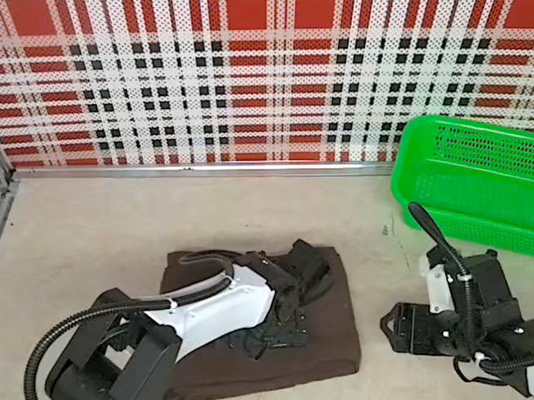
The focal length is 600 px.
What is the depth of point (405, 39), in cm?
107.9
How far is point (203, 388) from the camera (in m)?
0.905
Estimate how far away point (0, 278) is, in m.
1.093
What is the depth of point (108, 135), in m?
1.245
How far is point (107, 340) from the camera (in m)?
0.572
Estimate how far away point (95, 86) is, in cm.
114.8
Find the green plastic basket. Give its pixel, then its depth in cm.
(529, 191), 119.5 cm
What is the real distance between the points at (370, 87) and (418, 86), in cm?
9.2
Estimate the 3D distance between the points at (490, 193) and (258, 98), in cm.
49.9
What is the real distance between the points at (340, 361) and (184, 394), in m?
0.240
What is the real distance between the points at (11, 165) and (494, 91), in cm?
100.6
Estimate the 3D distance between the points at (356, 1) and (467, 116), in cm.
36.2
